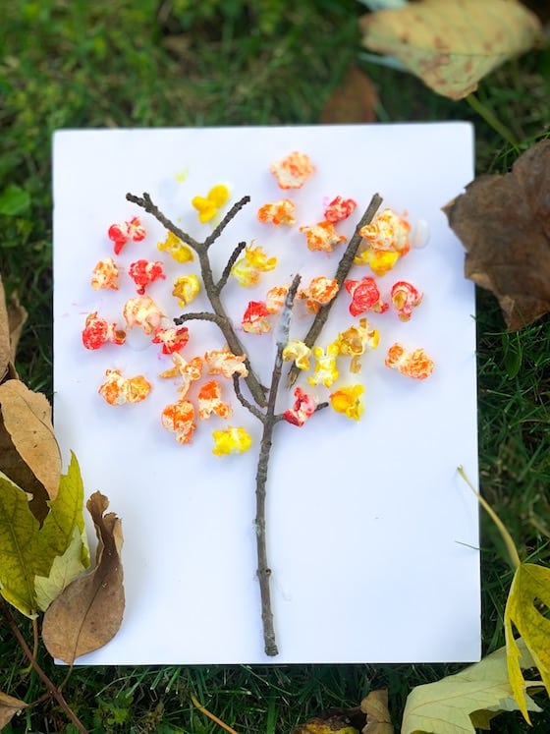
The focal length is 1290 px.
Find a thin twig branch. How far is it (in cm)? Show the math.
Position in the image: (261, 476)
Edge pixels: (267, 652), (297, 275)
Apparent span = √((297 - 267)² + (652 - 275)²) = 378 px
Real span ≈ 17.7 cm
Distance = focal length · real span / apparent span = 1290 · 17.7 / 378 = 60.4 cm
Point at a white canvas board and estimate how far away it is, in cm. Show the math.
Position in the image: (328, 469)
Edge pixels: (222, 131), (332, 661)
Apparent span = √((332 - 222)² + (661 - 131)²) = 541 px
Real span ≈ 26.0 cm
Distance = focal length · real span / apparent span = 1290 · 26.0 / 541 = 62.0 cm
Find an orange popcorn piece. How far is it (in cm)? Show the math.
Position in the image: (123, 388)
Edge pixels: (99, 386), (150, 389)
Apparent span = √((150 - 99)² + (389 - 386)²) = 51 px
Real span ≈ 2.5 cm
Distance = focal length · real span / apparent span = 1290 · 2.5 / 51 = 63.2 cm
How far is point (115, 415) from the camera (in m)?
0.62
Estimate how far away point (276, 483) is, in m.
0.62
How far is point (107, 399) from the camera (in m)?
0.62
